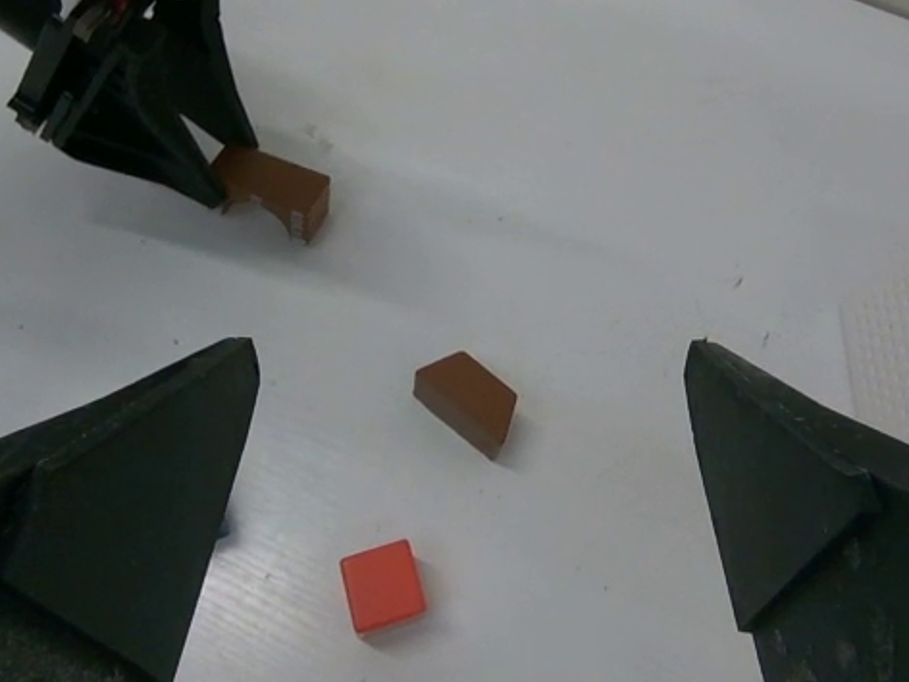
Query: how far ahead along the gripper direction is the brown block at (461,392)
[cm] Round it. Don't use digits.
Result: Ten centimetres.
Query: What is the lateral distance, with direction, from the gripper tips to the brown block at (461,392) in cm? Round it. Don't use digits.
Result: Left by one centimetre.
